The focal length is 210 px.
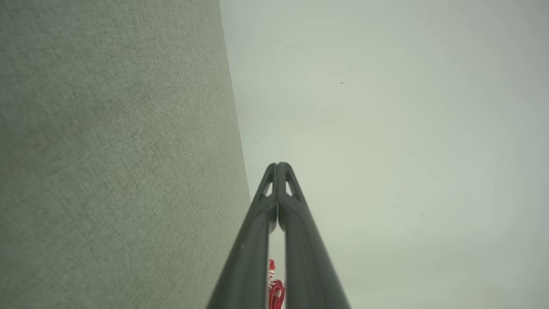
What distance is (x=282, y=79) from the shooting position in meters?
0.492

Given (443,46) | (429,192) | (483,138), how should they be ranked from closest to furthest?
(443,46) < (483,138) < (429,192)

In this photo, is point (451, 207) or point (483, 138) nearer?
point (483, 138)

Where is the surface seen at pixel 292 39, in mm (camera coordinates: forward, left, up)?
(453, -40, 271)

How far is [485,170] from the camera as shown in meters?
0.519

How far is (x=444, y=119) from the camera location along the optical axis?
480 mm

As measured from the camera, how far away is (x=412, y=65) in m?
0.446

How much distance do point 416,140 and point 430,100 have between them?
9.8 cm

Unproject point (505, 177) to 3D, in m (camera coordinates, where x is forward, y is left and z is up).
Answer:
(0.520, -0.611, -0.038)

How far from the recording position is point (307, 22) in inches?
17.29

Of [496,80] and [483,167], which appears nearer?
[496,80]

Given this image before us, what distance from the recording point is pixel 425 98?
0.468 m

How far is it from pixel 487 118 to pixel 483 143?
0.216 ft

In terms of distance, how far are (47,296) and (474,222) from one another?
86.4 cm

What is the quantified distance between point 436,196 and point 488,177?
5.24 inches

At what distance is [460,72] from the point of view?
1.436ft

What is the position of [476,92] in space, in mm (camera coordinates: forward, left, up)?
(448, -457, 159)

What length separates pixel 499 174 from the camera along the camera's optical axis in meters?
0.521

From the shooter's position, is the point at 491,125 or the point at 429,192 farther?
the point at 429,192

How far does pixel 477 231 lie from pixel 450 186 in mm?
202

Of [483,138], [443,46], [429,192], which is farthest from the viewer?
[429,192]

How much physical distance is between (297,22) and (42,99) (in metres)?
0.466

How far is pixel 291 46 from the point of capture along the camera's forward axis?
458mm
